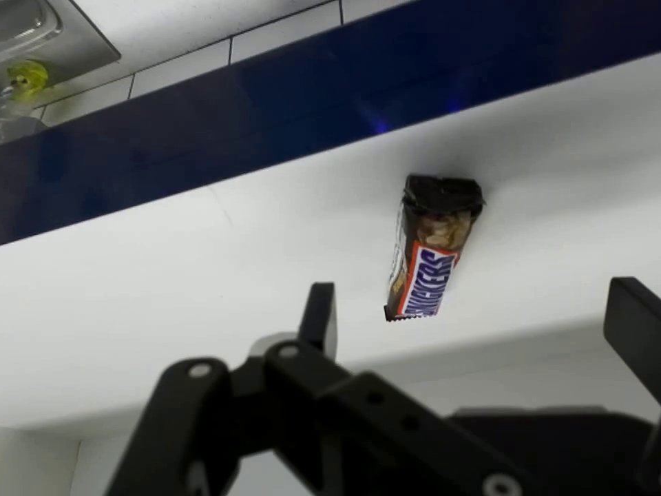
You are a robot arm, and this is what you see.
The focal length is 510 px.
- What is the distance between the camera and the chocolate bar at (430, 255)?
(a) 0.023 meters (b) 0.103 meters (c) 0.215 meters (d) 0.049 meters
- (c) 0.215 meters
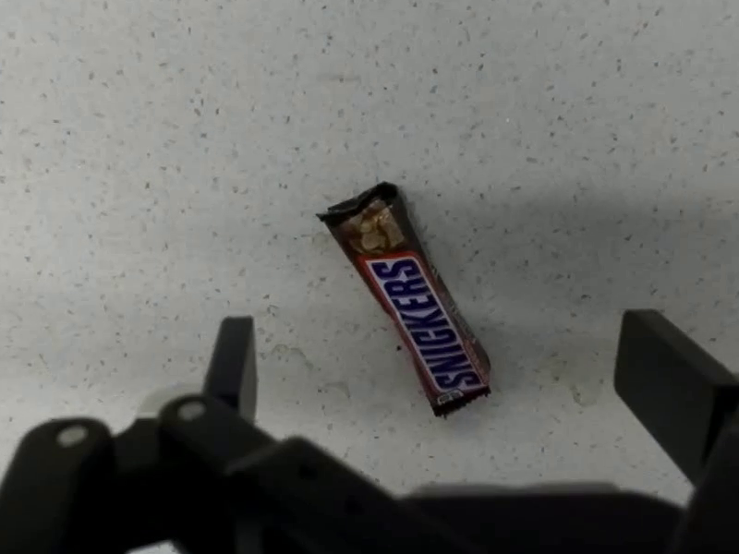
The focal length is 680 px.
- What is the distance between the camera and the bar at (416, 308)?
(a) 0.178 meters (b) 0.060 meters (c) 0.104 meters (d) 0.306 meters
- (d) 0.306 meters
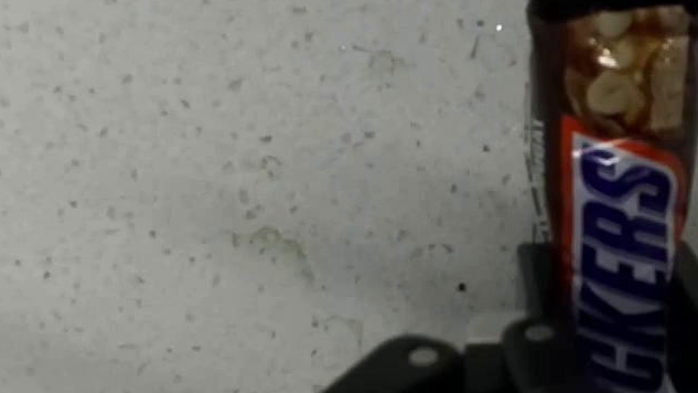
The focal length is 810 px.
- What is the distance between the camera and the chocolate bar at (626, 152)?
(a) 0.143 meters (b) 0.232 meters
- (a) 0.143 meters
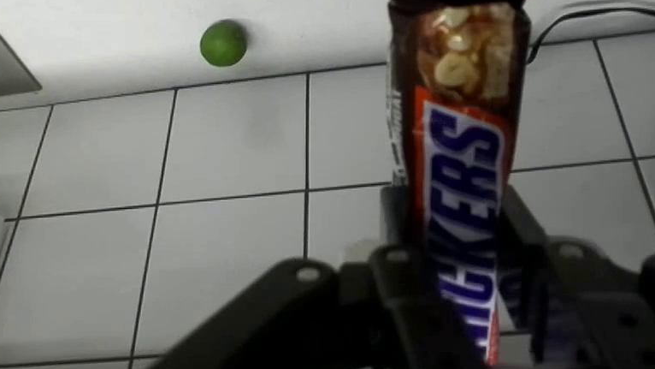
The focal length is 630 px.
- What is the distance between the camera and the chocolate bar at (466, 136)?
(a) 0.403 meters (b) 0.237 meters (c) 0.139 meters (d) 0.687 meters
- (c) 0.139 meters
